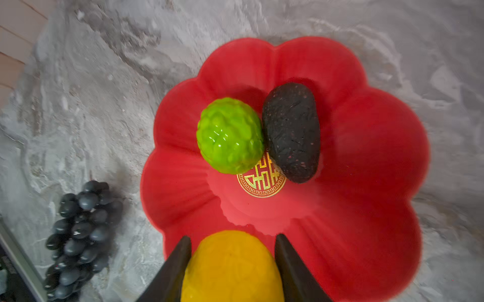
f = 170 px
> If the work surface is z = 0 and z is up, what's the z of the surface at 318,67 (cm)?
4
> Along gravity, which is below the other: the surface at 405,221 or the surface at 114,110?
surface at 114,110
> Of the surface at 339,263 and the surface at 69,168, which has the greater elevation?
surface at 339,263
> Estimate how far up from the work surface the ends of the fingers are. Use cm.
11
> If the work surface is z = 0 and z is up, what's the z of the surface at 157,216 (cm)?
5
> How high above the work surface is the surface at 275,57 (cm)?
4
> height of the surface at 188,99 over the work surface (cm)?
4
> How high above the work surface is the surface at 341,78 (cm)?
4
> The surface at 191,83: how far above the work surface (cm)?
5
